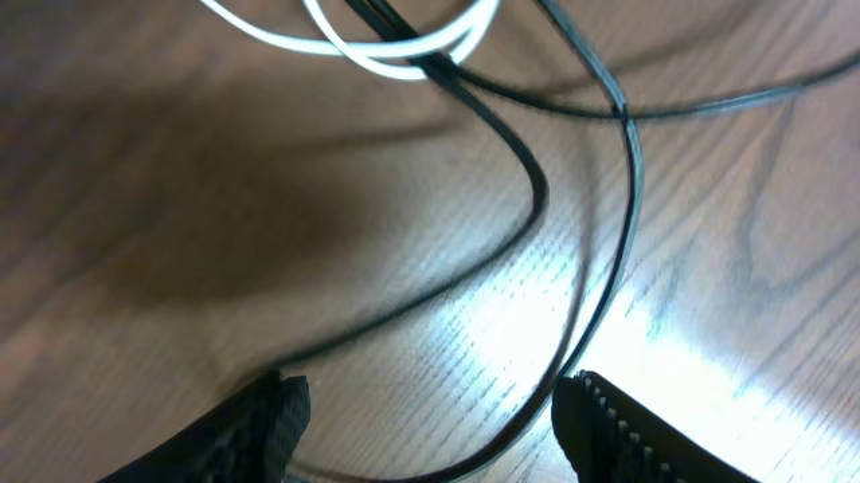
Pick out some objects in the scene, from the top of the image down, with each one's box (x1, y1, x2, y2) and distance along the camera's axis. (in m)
- white cable: [304, 0, 500, 80], 0.164 m
- white cable: [202, 0, 499, 59], 0.159 m
- black cable: [442, 50, 860, 121], 0.185 m

